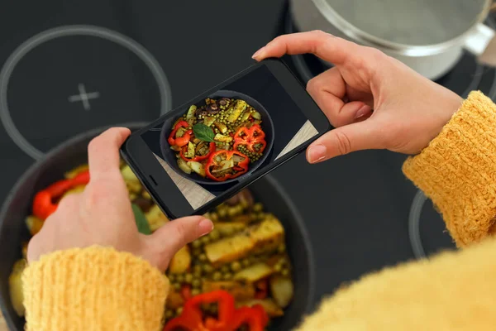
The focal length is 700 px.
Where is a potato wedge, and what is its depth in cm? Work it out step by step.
Position in the image: (246, 242)
Edges: (207, 256), (283, 228)
Apparent size = sqrt((283 - 207)^2 + (256 - 228)^2) = 81 px
Physical size: about 7.1 cm
Distance = focal length * physical size / apparent size = 700 * 7.1 / 81 = 61.4 cm
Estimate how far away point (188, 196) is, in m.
0.517
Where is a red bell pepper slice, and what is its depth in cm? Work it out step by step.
Position in the image: (55, 193)
Edges: (33, 212), (88, 170)
Apparent size = sqrt((88 - 33)^2 + (212 - 170)^2) = 69 px
Physical size: about 5.8 cm
Distance = focal length * physical size / apparent size = 700 * 5.8 / 69 = 58.8 cm
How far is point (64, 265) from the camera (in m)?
0.445
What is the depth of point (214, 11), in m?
0.662
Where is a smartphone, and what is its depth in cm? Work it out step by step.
Position in the image: (225, 138)
Edges: (142, 183), (309, 95)
Apparent size = sqrt((309 - 142)^2 + (183 - 95)^2) = 189 px
Physical size: about 14.3 cm
Distance = focal length * physical size / apparent size = 700 * 14.3 / 189 = 53.0 cm
